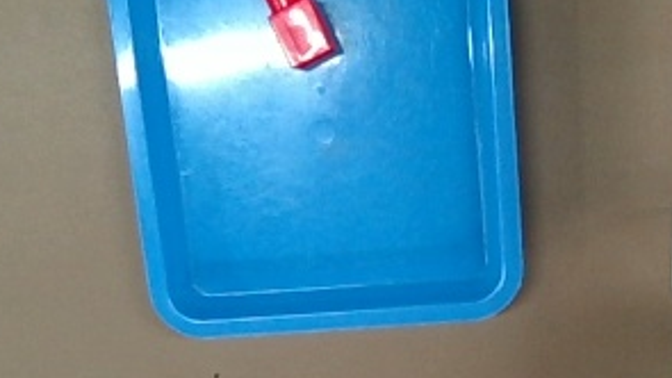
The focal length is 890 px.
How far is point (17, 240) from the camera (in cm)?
64.5
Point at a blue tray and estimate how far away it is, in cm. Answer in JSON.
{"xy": [340, 194], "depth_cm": 62.8}
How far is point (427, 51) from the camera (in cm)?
60.4
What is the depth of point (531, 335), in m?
0.64
